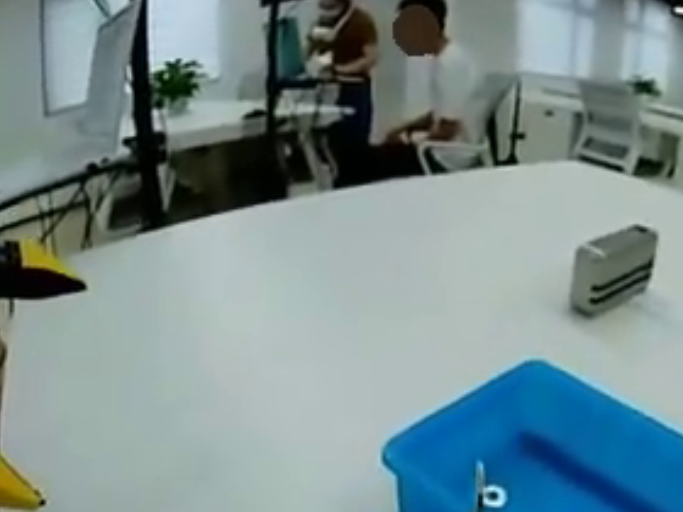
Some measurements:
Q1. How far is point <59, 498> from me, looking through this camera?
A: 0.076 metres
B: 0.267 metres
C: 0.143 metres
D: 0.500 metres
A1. B

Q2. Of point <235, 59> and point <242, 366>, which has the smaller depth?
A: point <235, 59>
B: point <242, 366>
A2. B

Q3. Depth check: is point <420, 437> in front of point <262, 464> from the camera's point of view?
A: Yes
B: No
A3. A

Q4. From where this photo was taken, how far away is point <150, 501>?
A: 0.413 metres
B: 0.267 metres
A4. B

